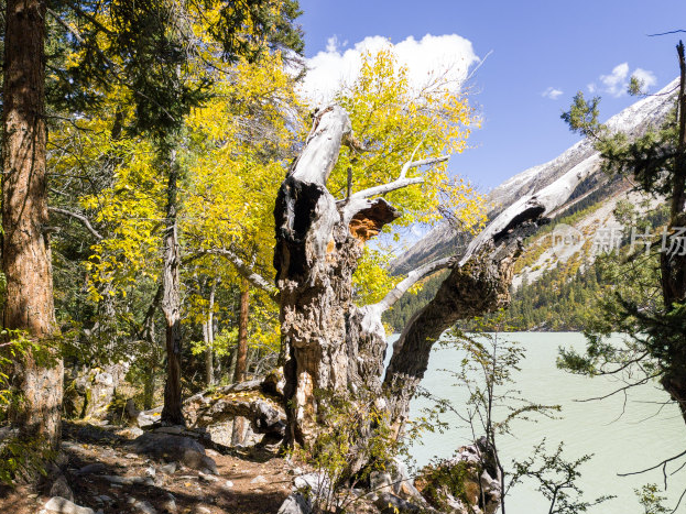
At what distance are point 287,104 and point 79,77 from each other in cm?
596

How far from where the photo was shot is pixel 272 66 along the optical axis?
10.6m

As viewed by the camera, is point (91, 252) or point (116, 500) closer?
point (116, 500)

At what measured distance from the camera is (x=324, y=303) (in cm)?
489

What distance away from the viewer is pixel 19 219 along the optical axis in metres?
3.42

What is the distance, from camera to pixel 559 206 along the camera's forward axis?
5.63 m

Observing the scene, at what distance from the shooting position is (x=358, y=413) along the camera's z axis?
3.96 m

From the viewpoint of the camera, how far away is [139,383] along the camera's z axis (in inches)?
531

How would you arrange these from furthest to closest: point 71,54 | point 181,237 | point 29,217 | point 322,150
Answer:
point 181,237 > point 71,54 > point 322,150 > point 29,217

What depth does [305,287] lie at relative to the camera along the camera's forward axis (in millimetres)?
4829

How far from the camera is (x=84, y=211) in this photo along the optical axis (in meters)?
10.3

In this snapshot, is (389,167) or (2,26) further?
(389,167)

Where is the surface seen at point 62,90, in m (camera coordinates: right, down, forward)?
(-2.89, -1.72, 4.71)

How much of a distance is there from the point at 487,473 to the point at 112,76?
277 inches

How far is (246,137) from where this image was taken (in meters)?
9.43

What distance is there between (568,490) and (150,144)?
1442cm

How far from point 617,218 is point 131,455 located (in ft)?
27.7

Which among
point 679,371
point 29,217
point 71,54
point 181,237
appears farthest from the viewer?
point 181,237

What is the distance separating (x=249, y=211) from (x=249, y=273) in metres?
1.52

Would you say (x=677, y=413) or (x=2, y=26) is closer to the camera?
(x=2, y=26)

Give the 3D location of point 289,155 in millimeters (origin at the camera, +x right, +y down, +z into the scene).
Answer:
(-1229, -2330, 10390)

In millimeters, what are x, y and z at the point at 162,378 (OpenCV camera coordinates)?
(-6894, 4613, 17810)

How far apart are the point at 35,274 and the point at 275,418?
420cm
